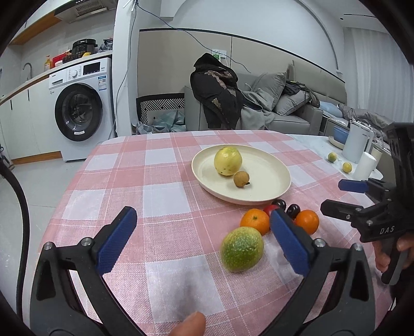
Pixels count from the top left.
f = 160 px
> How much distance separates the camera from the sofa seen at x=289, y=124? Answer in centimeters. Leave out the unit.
124.6
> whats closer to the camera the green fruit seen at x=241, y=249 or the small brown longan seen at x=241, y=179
green fruit
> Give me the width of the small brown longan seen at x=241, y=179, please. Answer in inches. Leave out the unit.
1.1
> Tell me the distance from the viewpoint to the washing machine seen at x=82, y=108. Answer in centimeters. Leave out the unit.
110.8
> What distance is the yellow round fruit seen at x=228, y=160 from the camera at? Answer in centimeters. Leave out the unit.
29.3
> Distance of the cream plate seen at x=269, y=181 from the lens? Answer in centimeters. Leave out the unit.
30.2
